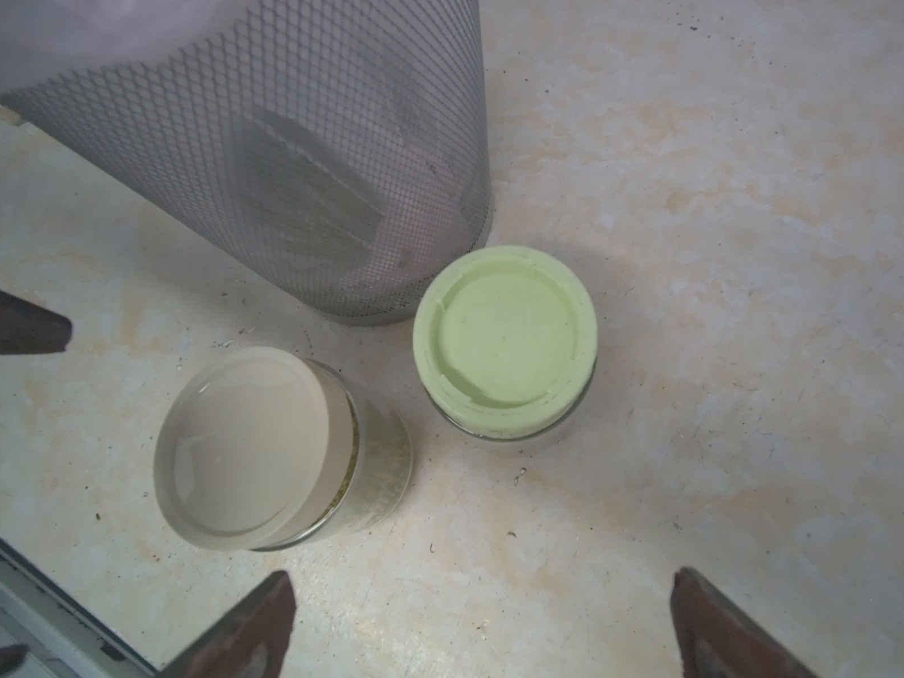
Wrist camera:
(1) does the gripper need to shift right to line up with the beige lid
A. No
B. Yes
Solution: A
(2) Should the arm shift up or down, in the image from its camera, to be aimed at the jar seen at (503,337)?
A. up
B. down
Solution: A
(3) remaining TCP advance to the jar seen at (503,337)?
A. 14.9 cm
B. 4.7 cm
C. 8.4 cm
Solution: C
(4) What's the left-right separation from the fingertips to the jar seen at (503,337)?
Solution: 0.7 cm to the right.
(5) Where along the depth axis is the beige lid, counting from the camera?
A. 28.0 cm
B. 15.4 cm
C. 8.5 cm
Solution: B
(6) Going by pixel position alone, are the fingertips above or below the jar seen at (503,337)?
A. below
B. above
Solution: A
